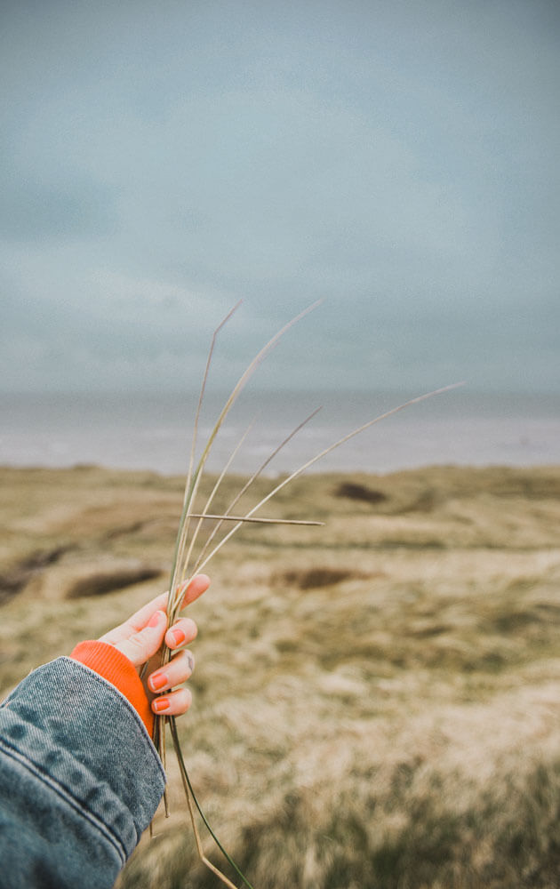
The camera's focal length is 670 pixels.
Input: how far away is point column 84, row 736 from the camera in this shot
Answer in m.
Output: 0.402 m
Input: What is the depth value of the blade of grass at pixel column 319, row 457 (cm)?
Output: 50.8 cm
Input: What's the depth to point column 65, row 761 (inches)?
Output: 15.2 in
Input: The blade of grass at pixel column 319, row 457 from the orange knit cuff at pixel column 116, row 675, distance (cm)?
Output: 20.8 cm
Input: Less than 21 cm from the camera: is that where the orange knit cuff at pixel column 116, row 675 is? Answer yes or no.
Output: No
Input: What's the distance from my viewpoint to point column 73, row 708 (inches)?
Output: 16.0 in
